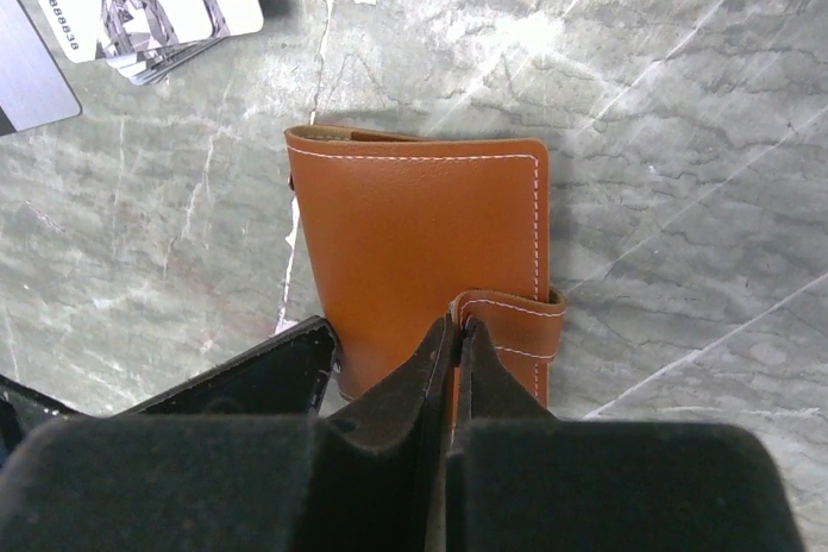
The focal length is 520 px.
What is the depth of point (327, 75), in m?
0.14
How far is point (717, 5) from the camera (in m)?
0.11
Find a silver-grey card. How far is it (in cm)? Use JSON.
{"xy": [8, 70], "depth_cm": 17.2}
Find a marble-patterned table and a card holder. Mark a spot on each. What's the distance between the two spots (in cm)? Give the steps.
Marble-patterned table: at (741, 219), depth ≈ 13.6 cm
Card holder: at (419, 231), depth ≈ 14.2 cm
Offset in the image plane ≈ 8.6 cm
Depth offset = 14.2 - 13.6 = 0.6 cm
Straight-line distance = sqrt(offset in the image plane^2 + depth offset^2) = sqrt(8.6^2 + 0.6^2) = 8.6 cm
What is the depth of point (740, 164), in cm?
12.9
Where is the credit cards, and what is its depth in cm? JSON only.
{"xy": [158, 22], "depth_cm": 13.8}
